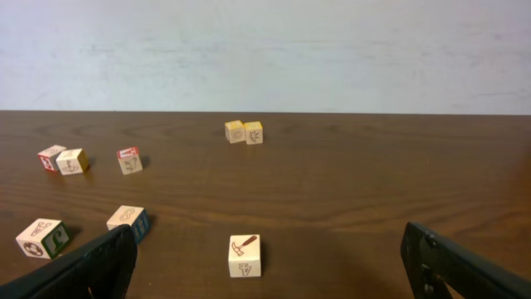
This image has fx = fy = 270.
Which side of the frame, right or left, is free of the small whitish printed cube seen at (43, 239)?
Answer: Right.
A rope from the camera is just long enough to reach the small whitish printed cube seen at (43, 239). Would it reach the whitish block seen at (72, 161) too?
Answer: No.
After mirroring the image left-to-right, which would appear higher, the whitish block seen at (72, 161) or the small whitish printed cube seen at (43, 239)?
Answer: The whitish block.
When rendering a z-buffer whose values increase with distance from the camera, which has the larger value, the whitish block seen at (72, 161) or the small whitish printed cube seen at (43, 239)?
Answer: The whitish block.
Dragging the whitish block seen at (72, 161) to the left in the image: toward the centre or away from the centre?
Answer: Away from the centre.
